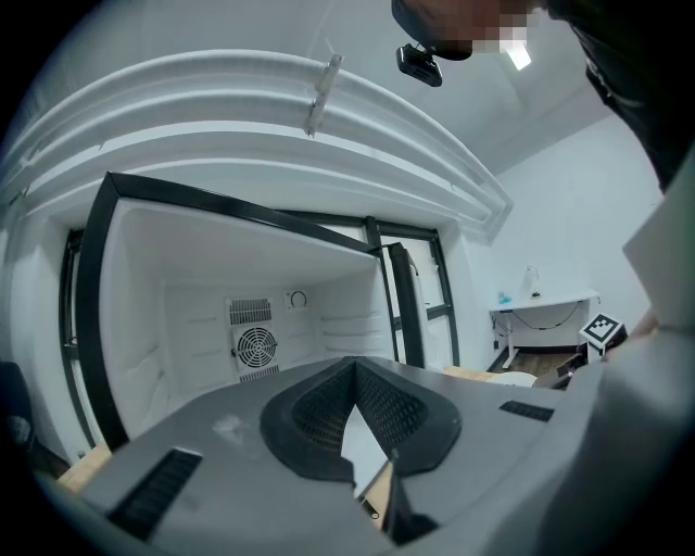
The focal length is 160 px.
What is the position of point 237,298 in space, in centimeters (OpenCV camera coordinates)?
(-22.4, 4.1, 28.8)

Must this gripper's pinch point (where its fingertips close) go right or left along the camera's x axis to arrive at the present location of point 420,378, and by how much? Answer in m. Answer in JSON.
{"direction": "right", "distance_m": 0.030}

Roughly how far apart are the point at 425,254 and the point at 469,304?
0.687 metres

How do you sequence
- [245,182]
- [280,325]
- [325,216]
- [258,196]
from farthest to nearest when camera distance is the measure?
[325,216]
[258,196]
[245,182]
[280,325]

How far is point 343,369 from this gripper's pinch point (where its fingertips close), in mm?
20

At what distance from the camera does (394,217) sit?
1352 mm

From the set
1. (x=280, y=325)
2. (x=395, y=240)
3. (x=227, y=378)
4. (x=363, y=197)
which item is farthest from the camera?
(x=395, y=240)

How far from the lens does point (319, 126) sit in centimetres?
64.2

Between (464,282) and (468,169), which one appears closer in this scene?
(468,169)

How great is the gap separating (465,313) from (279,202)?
6.246 feet

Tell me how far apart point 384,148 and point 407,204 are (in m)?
0.474

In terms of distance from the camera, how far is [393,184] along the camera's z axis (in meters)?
1.155

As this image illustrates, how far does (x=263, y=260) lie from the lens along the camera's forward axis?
0.693 feet

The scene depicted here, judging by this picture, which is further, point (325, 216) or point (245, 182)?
point (325, 216)

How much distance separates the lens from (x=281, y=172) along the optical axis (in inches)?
30.92

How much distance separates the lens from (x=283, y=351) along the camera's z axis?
0.341 m

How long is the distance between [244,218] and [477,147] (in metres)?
2.842

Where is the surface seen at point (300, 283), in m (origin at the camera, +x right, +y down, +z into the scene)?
(-0.126, 0.016, 0.404)

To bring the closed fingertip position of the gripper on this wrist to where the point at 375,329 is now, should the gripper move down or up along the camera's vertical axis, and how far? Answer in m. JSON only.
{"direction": "down", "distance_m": 0.056}

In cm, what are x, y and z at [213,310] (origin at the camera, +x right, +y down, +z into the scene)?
(-25.1, 6.0, 24.7)

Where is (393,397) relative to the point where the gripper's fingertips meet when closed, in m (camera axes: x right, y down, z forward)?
(0.014, 0.008, -0.039)

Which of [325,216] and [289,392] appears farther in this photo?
[325,216]

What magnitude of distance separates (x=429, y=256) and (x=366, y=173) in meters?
1.073

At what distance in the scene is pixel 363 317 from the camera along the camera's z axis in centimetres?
34.8

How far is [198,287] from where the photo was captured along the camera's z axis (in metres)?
0.232

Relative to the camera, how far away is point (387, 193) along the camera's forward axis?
3.602ft

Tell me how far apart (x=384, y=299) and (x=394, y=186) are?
115.9 centimetres
